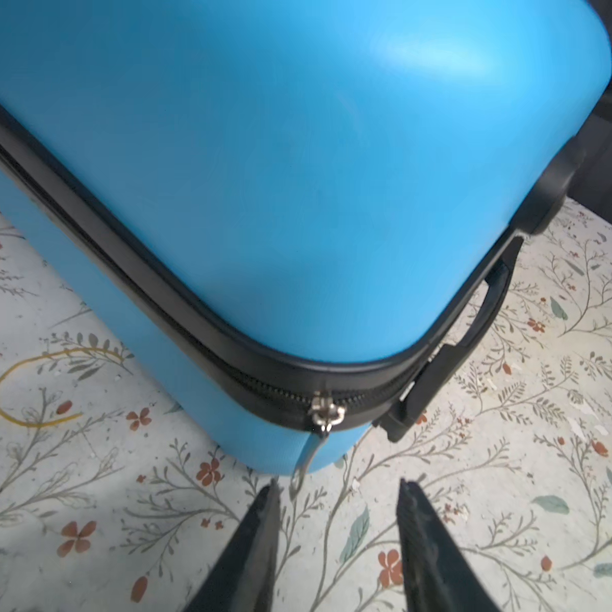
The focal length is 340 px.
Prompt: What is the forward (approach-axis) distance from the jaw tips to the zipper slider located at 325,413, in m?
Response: 0.016 m.

